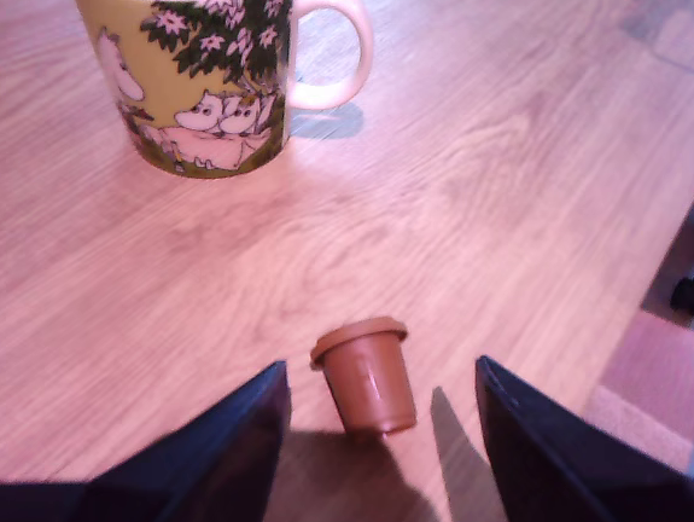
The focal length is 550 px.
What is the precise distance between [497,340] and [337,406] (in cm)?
6.5

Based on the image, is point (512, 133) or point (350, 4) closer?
point (350, 4)

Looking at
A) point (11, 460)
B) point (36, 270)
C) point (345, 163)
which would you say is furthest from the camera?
point (345, 163)

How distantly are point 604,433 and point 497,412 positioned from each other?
0.023 meters

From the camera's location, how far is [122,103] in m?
0.210

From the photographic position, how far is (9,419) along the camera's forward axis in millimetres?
163

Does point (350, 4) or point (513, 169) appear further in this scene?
point (513, 169)

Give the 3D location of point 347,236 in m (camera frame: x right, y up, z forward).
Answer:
(0.000, 0.010, 0.219)

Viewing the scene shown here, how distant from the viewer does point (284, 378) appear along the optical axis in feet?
0.419

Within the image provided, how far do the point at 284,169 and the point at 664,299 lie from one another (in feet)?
3.707

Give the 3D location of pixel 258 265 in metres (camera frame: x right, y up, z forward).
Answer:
(-0.033, -0.002, 0.206)

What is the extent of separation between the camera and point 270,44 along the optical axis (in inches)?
7.67

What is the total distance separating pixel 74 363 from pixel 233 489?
103 millimetres

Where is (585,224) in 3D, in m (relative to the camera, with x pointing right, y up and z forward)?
(0.102, 0.016, 0.234)

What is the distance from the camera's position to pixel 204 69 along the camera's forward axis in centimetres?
18.8

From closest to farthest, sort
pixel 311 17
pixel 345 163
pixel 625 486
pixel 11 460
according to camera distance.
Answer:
1. pixel 625 486
2. pixel 11 460
3. pixel 345 163
4. pixel 311 17

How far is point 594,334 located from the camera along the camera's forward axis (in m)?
0.199

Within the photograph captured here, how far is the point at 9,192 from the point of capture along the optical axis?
0.217 metres

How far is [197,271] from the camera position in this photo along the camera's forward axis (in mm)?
202

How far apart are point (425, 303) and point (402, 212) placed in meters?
0.046

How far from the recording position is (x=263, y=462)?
0.114 m

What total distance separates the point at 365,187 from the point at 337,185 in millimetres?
12

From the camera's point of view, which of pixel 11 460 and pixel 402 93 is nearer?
pixel 11 460
